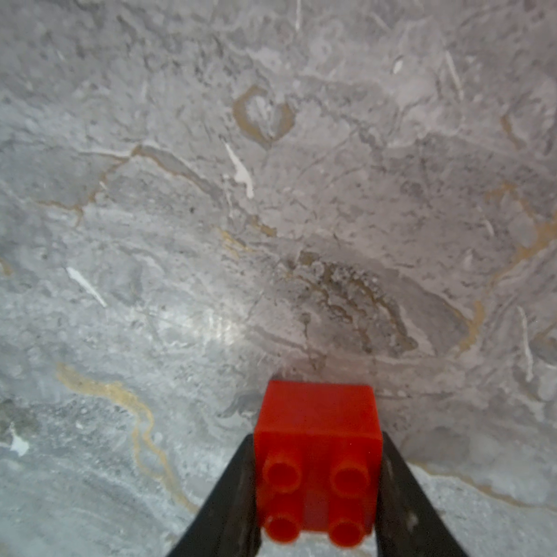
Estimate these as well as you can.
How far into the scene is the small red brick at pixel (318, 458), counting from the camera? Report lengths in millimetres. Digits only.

80

